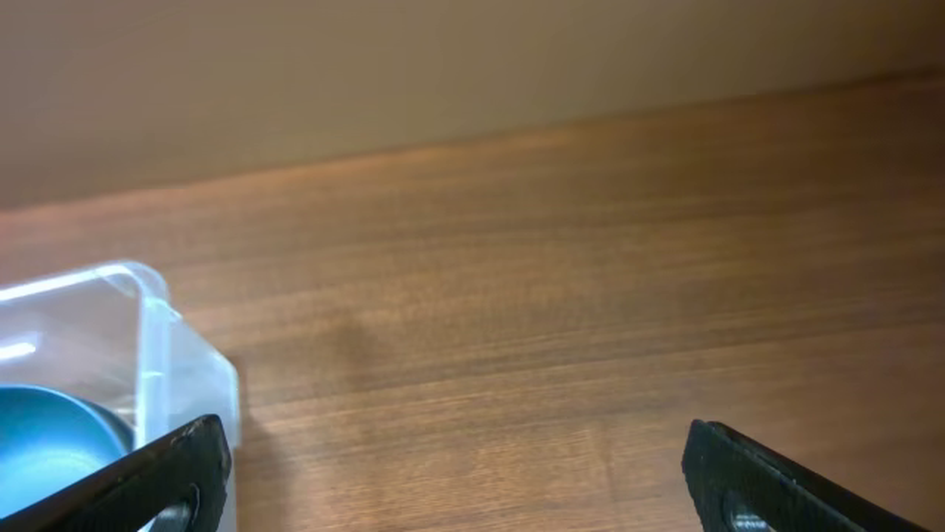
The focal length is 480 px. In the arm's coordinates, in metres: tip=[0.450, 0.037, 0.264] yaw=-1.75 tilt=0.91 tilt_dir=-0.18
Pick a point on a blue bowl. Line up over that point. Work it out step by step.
Blue bowl: pixel (64, 436)
Going straight down, the gripper lands at: (469, 492)
Error right in the picture ≈ -0.274 m
Error up in the picture ≈ 0.031 m
Picture right, in the arm's axes = (cos(yaw), sin(yaw)) = (cos(-1.75), sin(-1.75)) = (-0.178, -0.984)
Picture up, in the arm's axes = (-sin(yaw), cos(yaw)) = (0.984, -0.178)
Move = error right * picture right + error up * picture up = -0.274 * (-0.178, -0.984) + 0.031 * (0.984, -0.178) = (0.079, 0.264) m
Target = tip + move = (0.450, 0.037) + (0.079, 0.264) = (0.529, 0.301) m
Distance to move = sqrt(0.079^2 + 0.264^2) = 0.276 m
Lined up before the move (within 0.02 m)? 0.276 >= 0.02, so no
